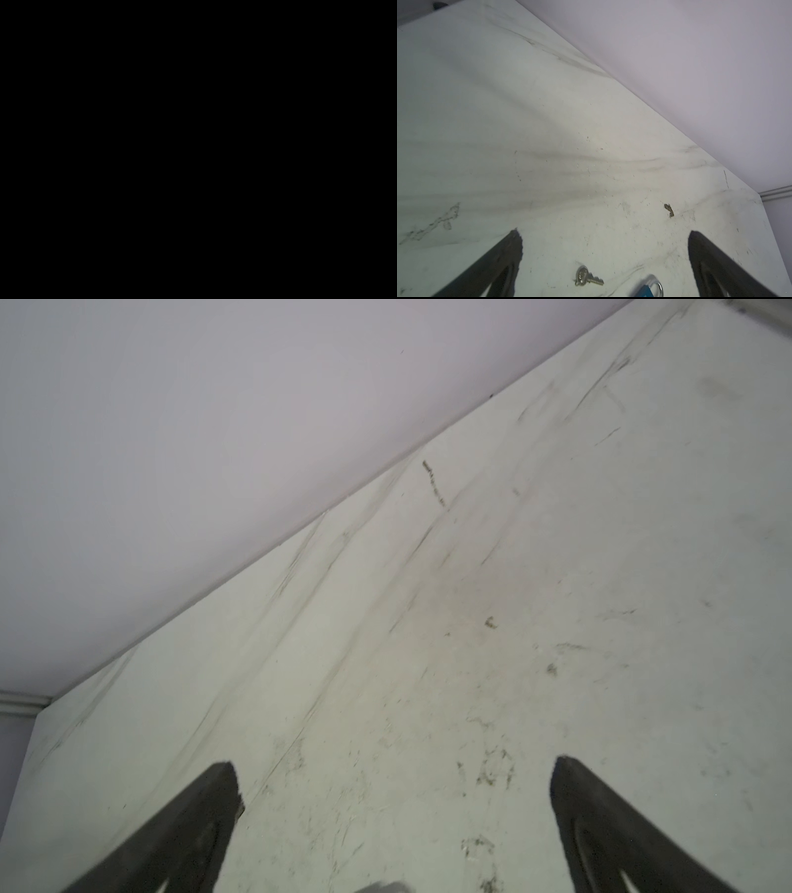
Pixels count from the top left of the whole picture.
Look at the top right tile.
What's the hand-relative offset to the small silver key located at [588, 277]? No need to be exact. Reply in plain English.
2 centimeters to the left, 16 centimeters down and 7 centimeters forward, gripper frame.
